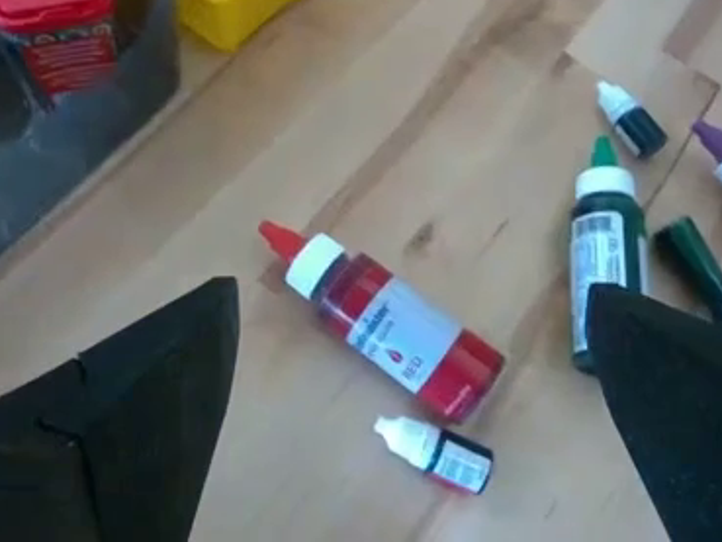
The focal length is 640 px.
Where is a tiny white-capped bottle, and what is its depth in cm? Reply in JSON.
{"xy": [454, 460], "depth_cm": 24.7}
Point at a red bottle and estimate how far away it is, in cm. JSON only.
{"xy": [433, 355], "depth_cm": 25.1}
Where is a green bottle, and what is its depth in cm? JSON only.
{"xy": [607, 218], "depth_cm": 28.8}
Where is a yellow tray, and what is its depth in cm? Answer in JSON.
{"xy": [227, 14], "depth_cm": 31.5}
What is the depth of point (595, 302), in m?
0.10
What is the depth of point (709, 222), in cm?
33.0
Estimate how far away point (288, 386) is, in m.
0.27
